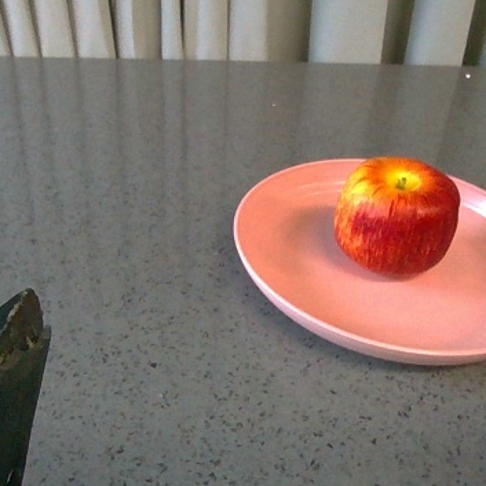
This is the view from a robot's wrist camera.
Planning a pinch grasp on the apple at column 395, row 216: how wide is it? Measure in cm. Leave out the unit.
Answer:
6.8
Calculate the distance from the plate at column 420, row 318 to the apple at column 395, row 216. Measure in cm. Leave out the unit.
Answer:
6.1
